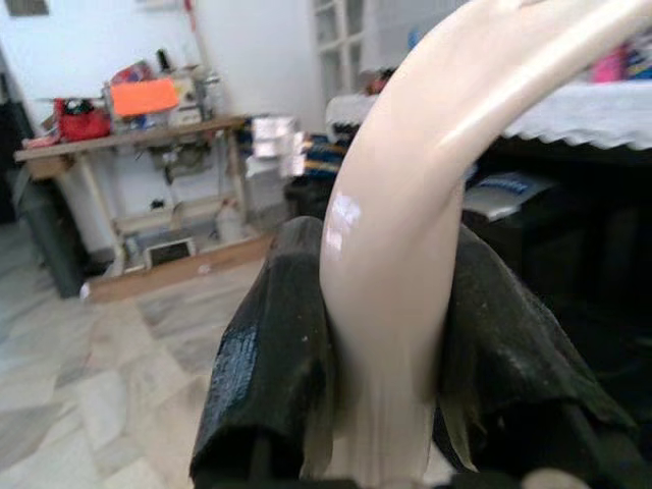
Prompt: In three-dimensional space, how far apart are the cream curved dustpan handle @ column 409, row 274 and the point at column 530, row 194 in centimeters? Use a full sentence.
Response: Measured point to point, the cream curved dustpan handle @ column 409, row 274 and the point at column 530, row 194 are 106 cm apart.

Prompt: For this image, determine the depth of the point at column 452, row 258. Report lengths in centimeters. Use a full sentence.
Response: Looking through the camera, the point at column 452, row 258 is about 6 cm away.

Prompt: Is the cream curved dustpan handle @ column 409, row 274 less than 10 cm away from where the picture was taken? Answer yes or no.
Response: Yes.

Prompt: The point at column 402, row 340 — depth in centimeters? Use a full sentence.
Response: The point at column 402, row 340 sits 6 cm from the camera.

